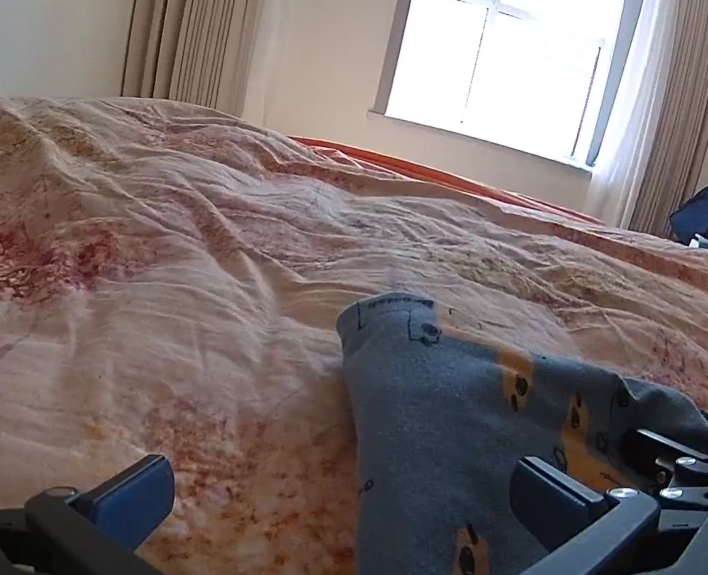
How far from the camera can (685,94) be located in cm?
233.5

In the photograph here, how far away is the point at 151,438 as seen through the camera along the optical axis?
172 millimetres

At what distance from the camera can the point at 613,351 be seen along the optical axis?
34.6 cm

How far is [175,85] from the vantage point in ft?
7.96

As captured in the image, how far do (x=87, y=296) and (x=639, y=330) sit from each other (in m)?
0.39

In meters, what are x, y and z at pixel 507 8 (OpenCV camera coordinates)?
(0.995, -1.831, 2.984)

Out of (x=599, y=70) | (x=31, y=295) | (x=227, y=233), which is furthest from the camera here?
(x=599, y=70)

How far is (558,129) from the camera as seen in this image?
128.04 inches

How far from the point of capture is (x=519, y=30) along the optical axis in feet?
9.95

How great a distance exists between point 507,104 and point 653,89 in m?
1.03

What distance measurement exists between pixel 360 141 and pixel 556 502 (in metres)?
2.70

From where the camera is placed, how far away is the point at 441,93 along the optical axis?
3.15 m

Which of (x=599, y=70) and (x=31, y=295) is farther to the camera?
(x=599, y=70)

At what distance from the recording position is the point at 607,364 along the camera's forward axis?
33.1 centimetres

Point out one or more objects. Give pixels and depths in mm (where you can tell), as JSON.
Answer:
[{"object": "wrinkled pink floral bedspread", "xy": [54, 281], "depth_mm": 258}, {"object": "window", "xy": [506, 33]}]

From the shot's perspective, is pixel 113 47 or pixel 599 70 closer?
pixel 113 47

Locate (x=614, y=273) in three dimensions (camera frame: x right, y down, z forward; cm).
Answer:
(26.9, -1.8, 49.9)

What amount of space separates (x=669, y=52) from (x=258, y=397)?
9.860 feet
